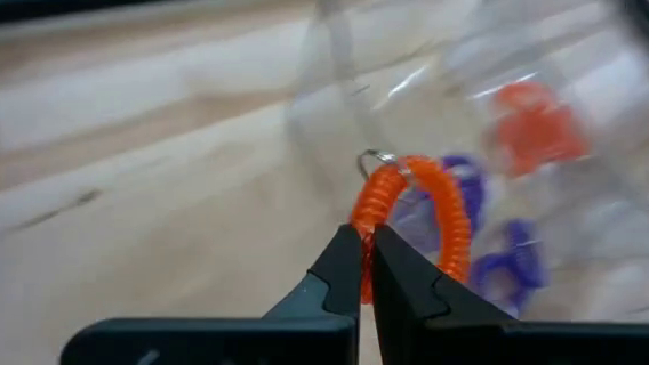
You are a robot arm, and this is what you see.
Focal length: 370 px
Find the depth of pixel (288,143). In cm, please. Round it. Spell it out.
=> twenty-seven centimetres
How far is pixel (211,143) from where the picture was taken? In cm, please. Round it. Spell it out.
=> twenty-five centimetres
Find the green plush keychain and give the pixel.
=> can't see any green plush keychain
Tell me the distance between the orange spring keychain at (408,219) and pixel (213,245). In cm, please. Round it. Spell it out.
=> fourteen centimetres
